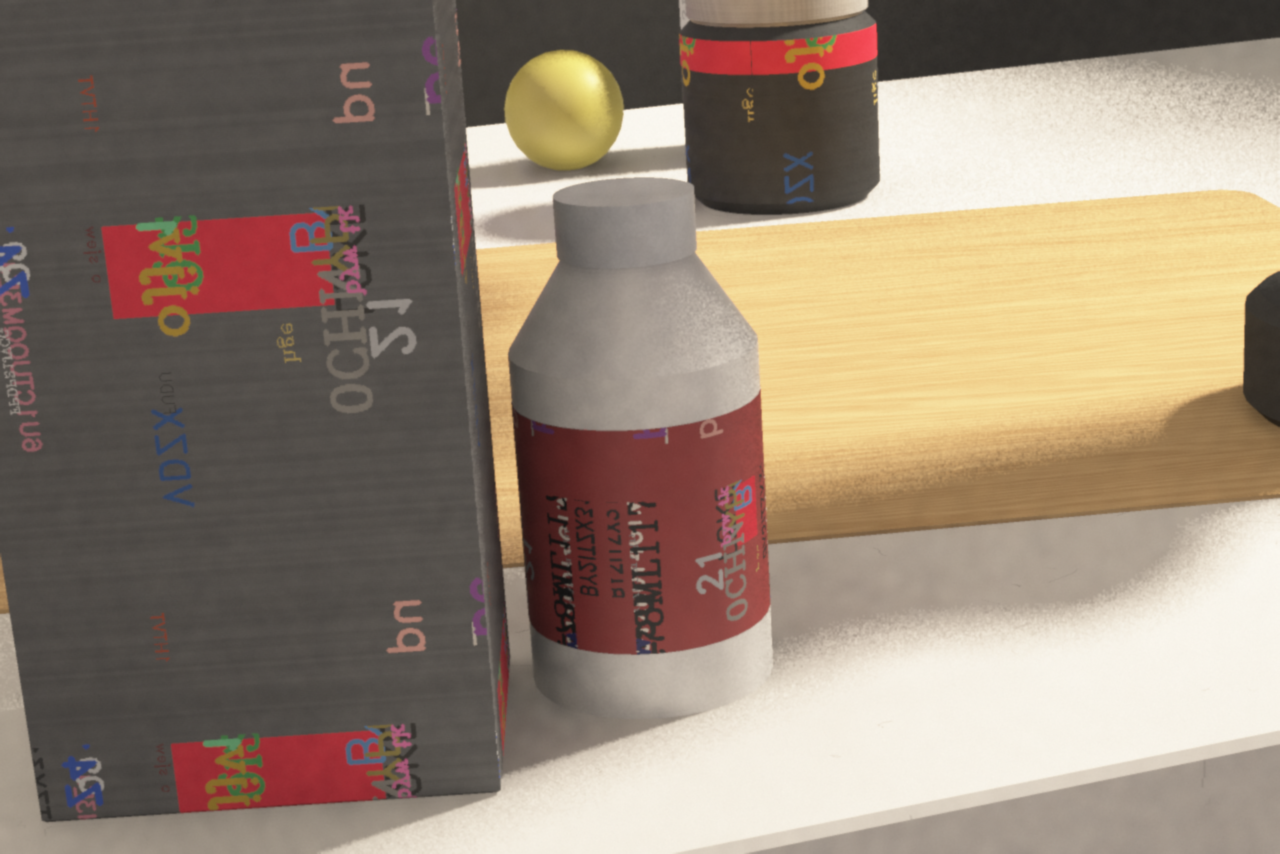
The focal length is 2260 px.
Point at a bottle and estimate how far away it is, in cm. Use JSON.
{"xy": [640, 464], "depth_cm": 46.6}
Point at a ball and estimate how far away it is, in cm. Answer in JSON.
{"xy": [564, 110], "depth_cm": 104.5}
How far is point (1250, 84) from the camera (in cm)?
119.5
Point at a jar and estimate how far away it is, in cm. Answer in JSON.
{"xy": [780, 104], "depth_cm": 93.6}
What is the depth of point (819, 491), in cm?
61.3
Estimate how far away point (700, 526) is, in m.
0.473
